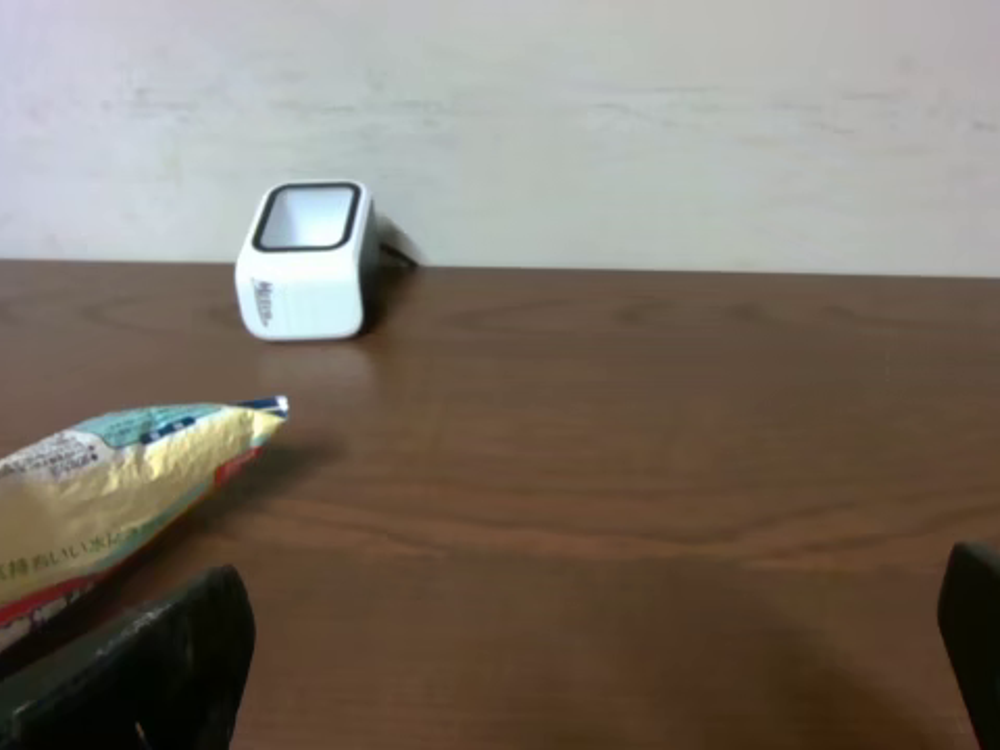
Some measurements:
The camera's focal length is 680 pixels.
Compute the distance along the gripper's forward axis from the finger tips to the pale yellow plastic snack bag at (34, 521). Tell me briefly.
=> 129 mm.
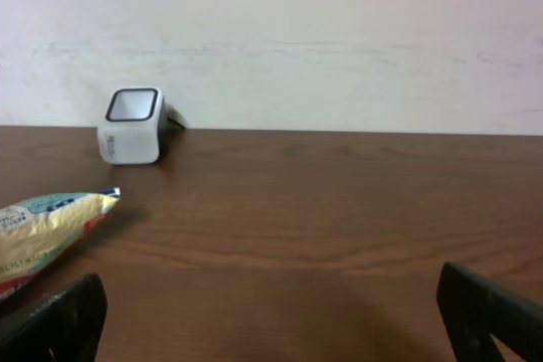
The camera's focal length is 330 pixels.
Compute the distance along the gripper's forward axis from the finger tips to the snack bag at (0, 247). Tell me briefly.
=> 130 mm.
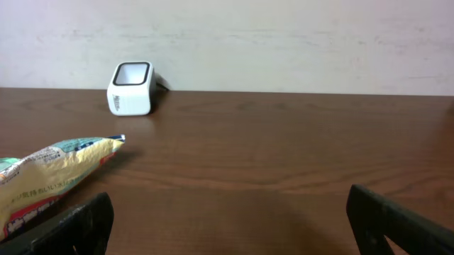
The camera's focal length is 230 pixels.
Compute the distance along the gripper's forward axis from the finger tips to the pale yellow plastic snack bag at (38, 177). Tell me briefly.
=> 129 mm.
